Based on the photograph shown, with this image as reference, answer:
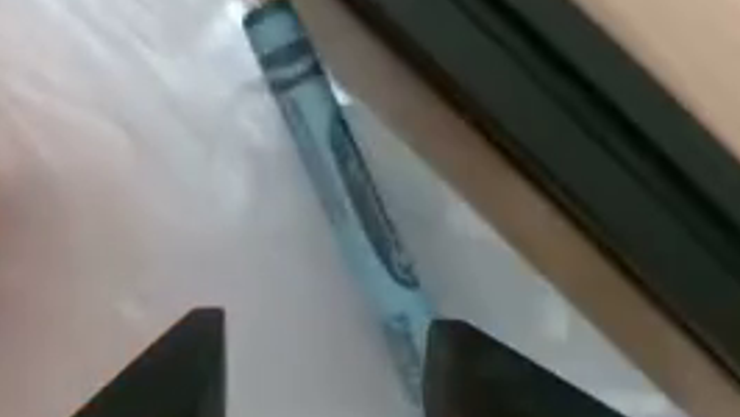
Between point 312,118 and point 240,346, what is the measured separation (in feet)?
0.132

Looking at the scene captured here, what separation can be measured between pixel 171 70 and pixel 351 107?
0.103ft

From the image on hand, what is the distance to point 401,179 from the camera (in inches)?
5.96

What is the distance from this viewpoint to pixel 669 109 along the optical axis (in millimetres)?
138

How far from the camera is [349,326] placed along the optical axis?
151 millimetres

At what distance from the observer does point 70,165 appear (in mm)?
149

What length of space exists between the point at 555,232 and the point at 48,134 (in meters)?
0.087

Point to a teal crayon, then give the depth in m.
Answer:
[340,198], 0.146 m

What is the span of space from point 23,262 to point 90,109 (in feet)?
0.094

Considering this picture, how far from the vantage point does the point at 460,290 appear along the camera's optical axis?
0.497ft

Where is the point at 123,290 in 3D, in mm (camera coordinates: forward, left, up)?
(150, 42, -14)

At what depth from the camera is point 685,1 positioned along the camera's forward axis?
5.68 inches

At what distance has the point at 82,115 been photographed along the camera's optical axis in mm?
150

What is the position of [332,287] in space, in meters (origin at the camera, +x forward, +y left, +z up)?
(0.151, 0.007, -0.013)

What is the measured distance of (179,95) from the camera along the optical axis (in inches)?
5.92
